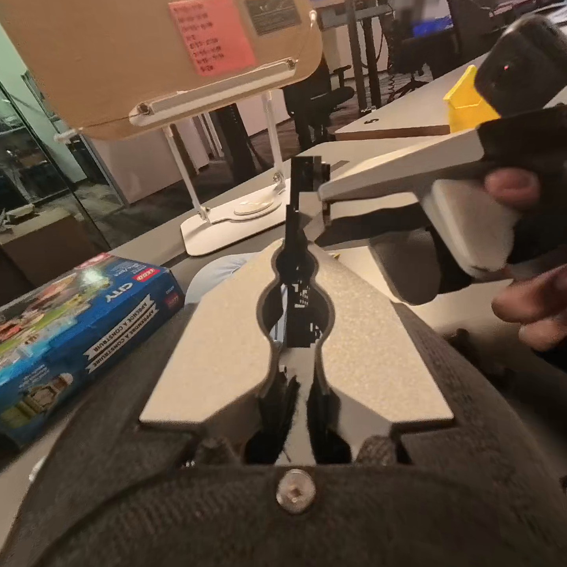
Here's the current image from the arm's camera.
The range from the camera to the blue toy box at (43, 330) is 10.2 inches.
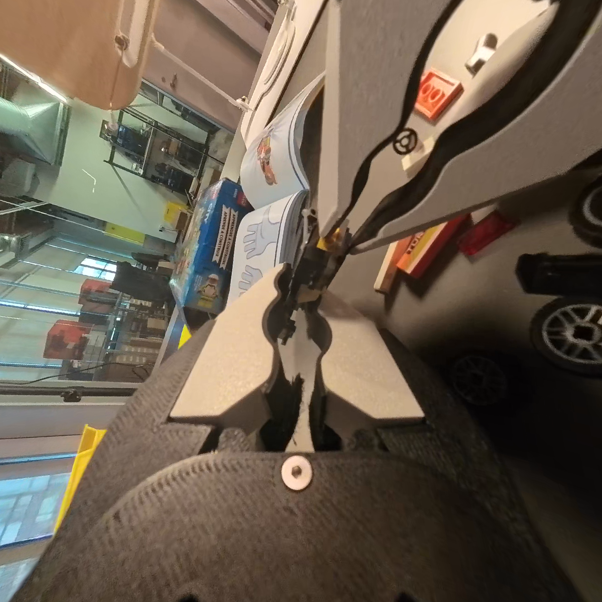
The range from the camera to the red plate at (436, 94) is 4.9 inches.
